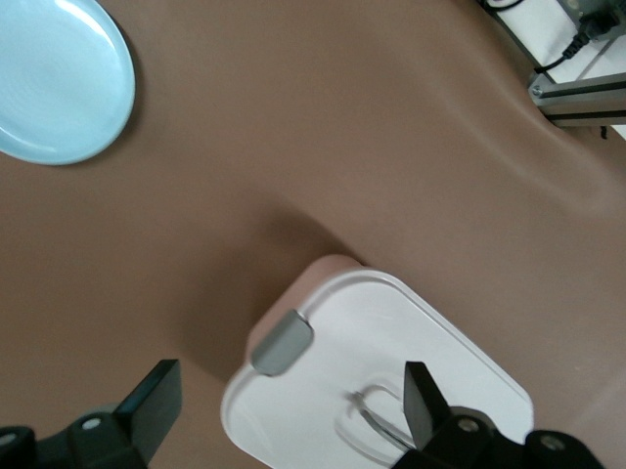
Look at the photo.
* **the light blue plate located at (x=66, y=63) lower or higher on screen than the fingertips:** higher
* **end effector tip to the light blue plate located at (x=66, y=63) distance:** 41.9 cm
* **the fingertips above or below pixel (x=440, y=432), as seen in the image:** above
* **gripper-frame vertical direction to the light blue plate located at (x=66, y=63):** up
